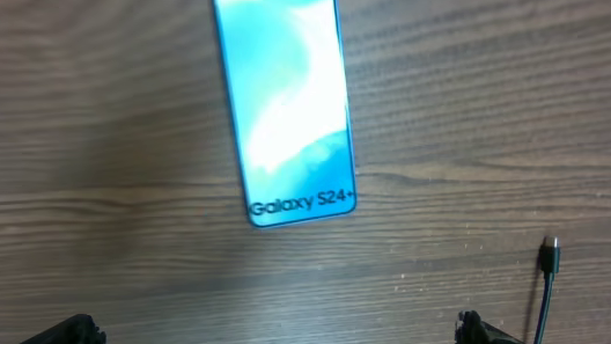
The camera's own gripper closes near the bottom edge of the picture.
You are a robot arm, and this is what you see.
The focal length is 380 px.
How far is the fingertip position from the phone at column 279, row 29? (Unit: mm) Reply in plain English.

About 194 mm from the phone.

